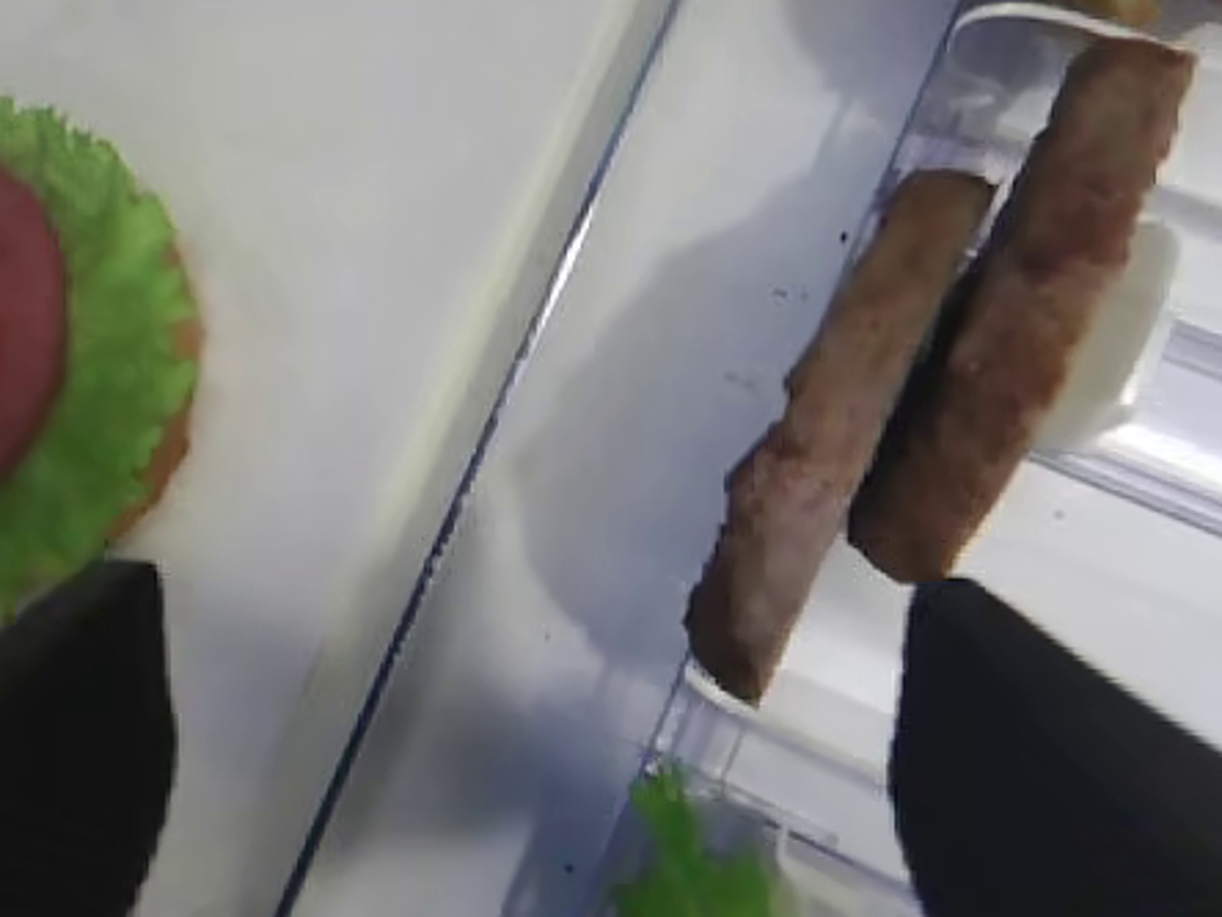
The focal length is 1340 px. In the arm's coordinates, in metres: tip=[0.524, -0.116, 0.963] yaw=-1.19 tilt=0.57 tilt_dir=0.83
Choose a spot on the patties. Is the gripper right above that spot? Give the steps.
Patties: pixel (945, 378)
Going straight down, the gripper lands at: (685, 603)
Gap right in the image ~ 0.037 m
Gap up in the image ~ 0.030 m
Image right, in the arm's axes = (cos(yaw), sin(yaw)) = (cos(-1.19), sin(-1.19)) = (0.372, -0.928)
Image up, in the arm's axes = (-sin(yaw), cos(yaw)) = (0.928, 0.372)
Move = gap right * image right + gap up * image up = 0.037 * (0.372, -0.928) + 0.030 * (0.928, 0.372) = (0.042, -0.023) m
Goal = tip + move = (0.524, -0.116) + (0.042, -0.023) = (0.566, -0.139) m
Length of the move = sqrt(0.042**2 + (-0.023)**2) = 0.048 m
Lined up (within 0.02 m)? 0.048 >= 0.02, so no
